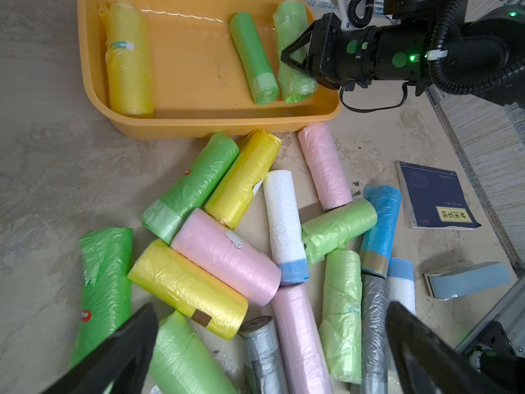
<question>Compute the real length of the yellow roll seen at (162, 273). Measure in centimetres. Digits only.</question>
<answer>12.6</answer>
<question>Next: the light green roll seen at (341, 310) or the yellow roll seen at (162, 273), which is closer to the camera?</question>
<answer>yellow roll</answer>
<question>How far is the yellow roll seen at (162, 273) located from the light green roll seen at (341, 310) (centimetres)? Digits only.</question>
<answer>22.2</answer>
